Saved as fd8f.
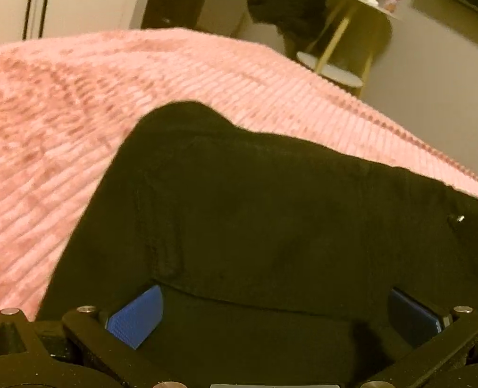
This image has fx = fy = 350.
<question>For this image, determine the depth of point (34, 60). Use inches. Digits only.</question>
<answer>14.8</answer>
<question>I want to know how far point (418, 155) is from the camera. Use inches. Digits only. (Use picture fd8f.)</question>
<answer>19.7</answer>
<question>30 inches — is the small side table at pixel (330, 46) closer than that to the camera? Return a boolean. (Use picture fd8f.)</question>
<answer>false</answer>
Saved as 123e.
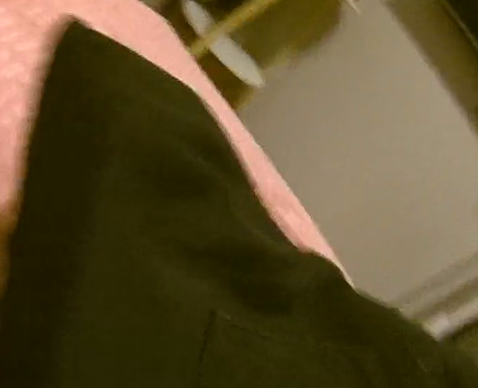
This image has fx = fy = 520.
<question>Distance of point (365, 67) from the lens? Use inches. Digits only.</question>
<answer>73.1</answer>
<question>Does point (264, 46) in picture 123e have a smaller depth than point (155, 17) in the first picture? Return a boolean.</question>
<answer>true</answer>
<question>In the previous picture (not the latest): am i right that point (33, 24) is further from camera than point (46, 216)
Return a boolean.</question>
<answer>true</answer>
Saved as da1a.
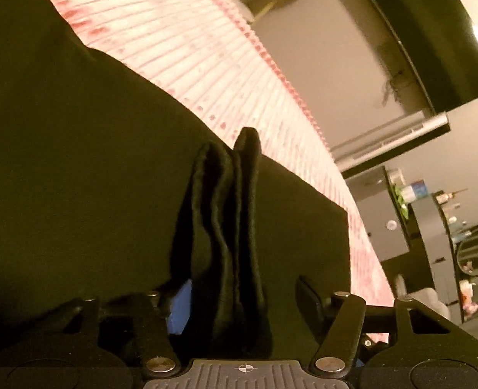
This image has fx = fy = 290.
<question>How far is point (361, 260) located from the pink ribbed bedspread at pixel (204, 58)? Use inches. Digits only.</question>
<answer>15.2</answer>
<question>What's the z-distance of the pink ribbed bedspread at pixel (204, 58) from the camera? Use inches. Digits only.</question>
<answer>10.5</answer>
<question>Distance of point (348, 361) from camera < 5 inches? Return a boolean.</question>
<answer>true</answer>
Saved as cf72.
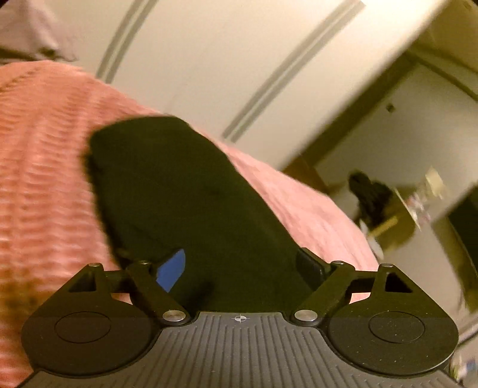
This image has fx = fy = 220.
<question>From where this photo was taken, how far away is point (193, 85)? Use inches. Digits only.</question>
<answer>38.5</answer>
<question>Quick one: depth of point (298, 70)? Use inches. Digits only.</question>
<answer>40.2</answer>
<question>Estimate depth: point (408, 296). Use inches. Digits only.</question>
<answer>2.3</answer>
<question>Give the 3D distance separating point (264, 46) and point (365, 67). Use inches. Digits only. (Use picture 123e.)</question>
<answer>14.7</answer>
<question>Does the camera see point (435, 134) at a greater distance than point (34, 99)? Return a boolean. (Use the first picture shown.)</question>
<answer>true</answer>
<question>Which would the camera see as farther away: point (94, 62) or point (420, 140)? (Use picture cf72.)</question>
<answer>point (420, 140)</answer>
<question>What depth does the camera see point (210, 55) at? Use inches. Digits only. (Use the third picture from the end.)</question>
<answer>67.1</answer>
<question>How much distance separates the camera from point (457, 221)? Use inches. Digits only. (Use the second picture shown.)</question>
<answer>72.9</answer>
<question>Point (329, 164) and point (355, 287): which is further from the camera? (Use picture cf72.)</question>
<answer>point (329, 164)</answer>
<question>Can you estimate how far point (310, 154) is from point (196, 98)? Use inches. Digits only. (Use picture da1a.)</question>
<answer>10.0</answer>
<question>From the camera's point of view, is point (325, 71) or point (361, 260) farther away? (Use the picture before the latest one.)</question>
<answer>point (325, 71)</answer>
